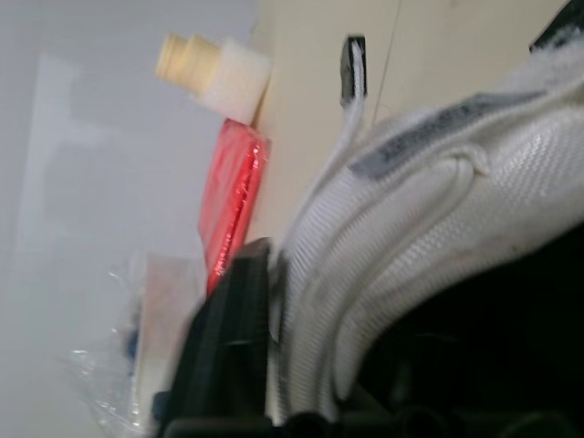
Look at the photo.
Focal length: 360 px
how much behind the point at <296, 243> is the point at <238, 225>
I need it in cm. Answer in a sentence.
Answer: The point at <238, 225> is farther by 32 cm.
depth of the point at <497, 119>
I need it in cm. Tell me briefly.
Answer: About 6 cm.
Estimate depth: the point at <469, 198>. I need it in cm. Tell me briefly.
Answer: About 6 cm.
